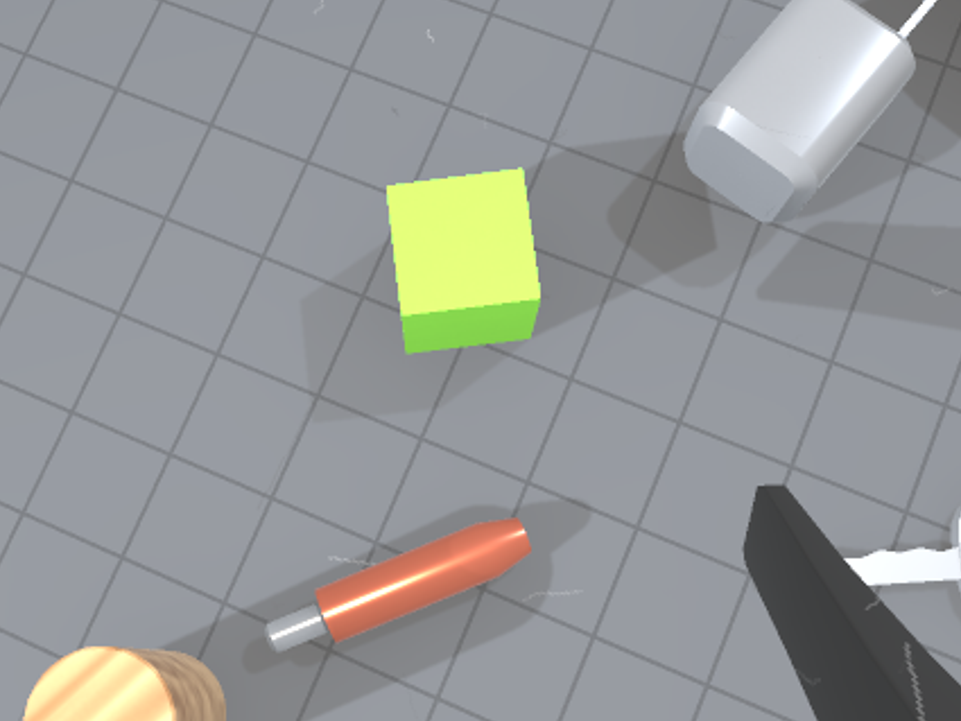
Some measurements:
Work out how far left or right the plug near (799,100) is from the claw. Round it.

0.08 m to the right.

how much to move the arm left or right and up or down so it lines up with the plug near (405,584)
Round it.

0.01 m to the right, 0.05 m down.

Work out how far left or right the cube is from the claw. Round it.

0.02 m to the right.

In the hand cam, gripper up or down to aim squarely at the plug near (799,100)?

Up.

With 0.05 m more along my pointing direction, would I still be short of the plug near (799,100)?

Yes.

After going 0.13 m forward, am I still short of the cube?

No.

